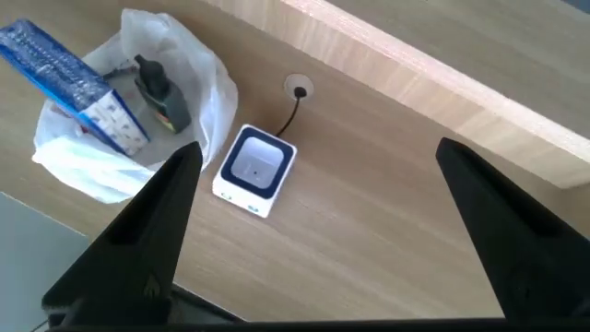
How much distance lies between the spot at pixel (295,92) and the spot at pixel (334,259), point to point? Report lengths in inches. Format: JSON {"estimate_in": 12.8}
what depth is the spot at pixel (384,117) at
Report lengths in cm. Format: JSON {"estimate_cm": 61.5}
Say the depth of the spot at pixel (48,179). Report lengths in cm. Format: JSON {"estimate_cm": 46.0}
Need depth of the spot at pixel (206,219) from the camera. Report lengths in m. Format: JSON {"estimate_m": 0.489}
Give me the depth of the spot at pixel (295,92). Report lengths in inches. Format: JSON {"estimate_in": 23.7}
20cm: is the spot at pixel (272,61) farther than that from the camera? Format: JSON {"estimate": true}
